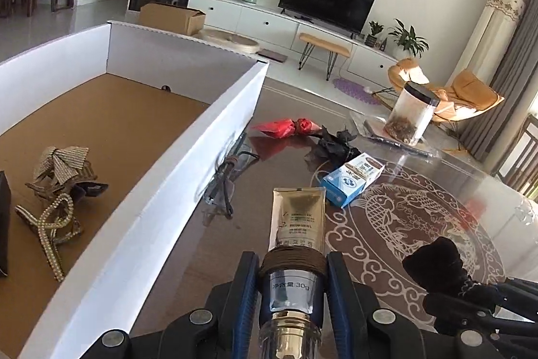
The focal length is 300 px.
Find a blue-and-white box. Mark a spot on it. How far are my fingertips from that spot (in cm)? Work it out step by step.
Where the fingertips would meet: at (287, 262), depth ≈ 13.1 cm
Blue-and-white box: at (342, 185), depth ≈ 38.2 cm
Ahead = object depth - fingertip depth = 38.2 - 13.1 = 25.1 cm
Right of the fingertips ≈ 7.1 cm
Down from the fingertips ≈ -3.5 cm
Distance = √(ahead² + right² + down²) = √(25.1² + 7.1² + (-3.5)²) = 26.3 cm
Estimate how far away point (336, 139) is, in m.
0.478
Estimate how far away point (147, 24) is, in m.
2.401
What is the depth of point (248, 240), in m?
0.295
